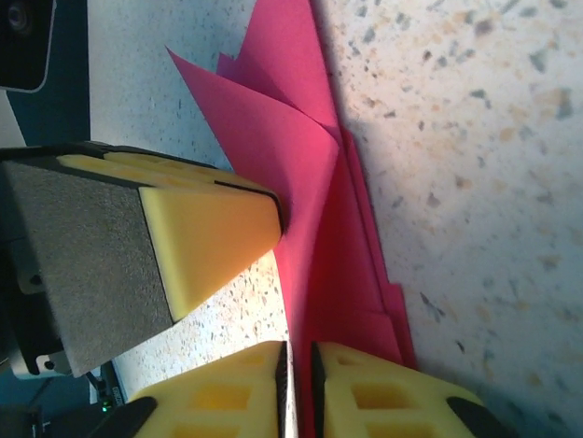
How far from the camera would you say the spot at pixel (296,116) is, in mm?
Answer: I'd estimate 104 mm.
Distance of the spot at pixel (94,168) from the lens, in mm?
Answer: I'd estimate 95 mm.
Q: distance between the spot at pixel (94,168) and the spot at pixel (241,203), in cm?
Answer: Roughly 3.9 cm in a straight line.
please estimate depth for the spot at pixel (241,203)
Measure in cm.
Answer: About 9.9 cm.
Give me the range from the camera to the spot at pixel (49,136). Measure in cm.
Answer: Around 55.0 cm.
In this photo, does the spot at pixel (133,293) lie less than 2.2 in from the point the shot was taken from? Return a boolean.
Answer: false
